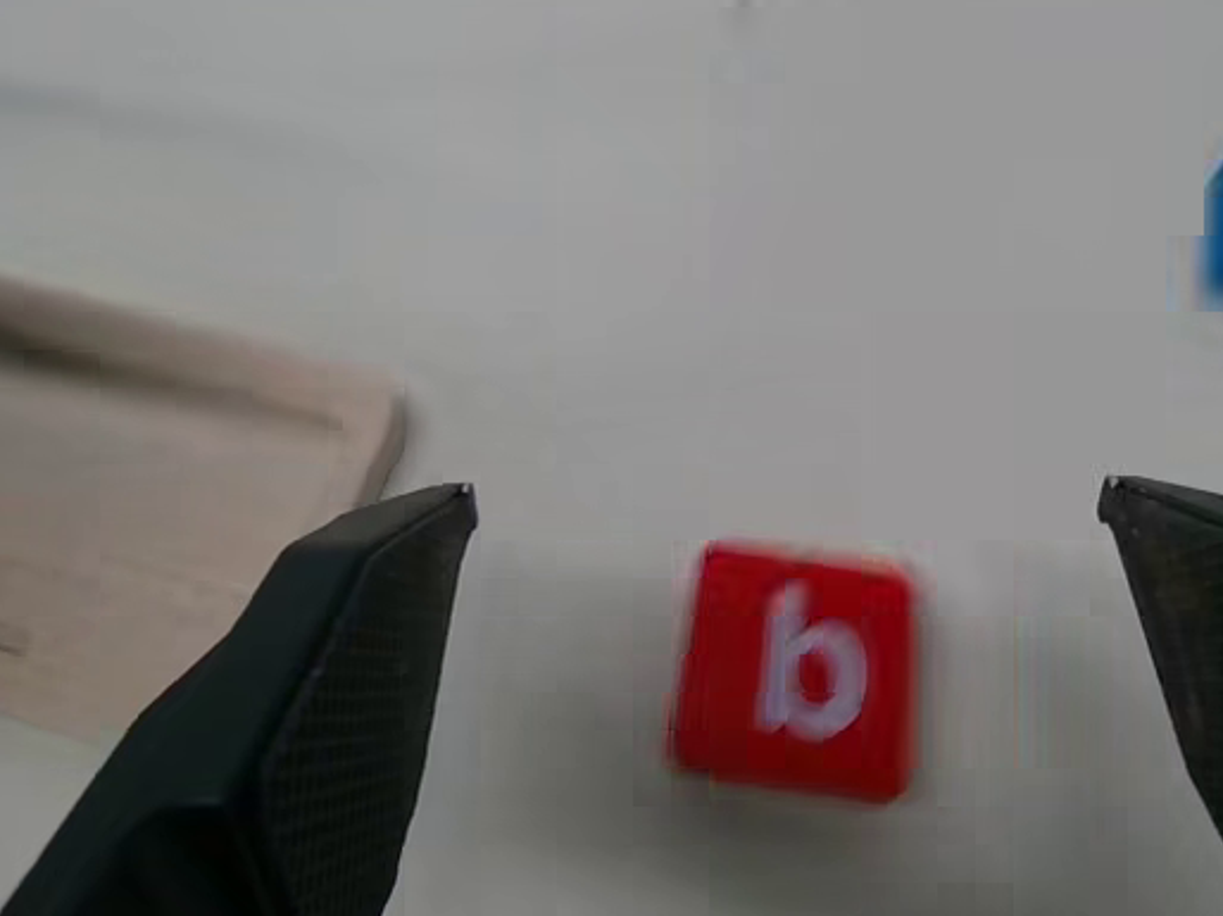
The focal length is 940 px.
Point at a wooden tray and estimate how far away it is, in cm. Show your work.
Position in the image: (141, 460)
Opposite edges: (76, 736), (182, 328)
Size in the image = sqrt((182 - 76)**2 + (736 - 328)**2) = 422 px
Physical size ~ 6.3 cm
Depth = focal length * physical size / size in the image = 940 * 6.3 / 422 = 14.0 cm
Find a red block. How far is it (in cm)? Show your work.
Position in the image: (795, 688)
Opposite edges: (785, 789), (817, 560)
Size in the image = sqrt((817 - 785)**2 + (789 - 560)**2) = 231 px
Physical size ~ 3.1 cm
Depth = focal length * physical size / size in the image = 940 * 3.1 / 231 = 12.6 cm
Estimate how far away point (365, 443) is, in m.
0.145
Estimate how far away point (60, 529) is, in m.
0.138
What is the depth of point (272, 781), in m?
0.059
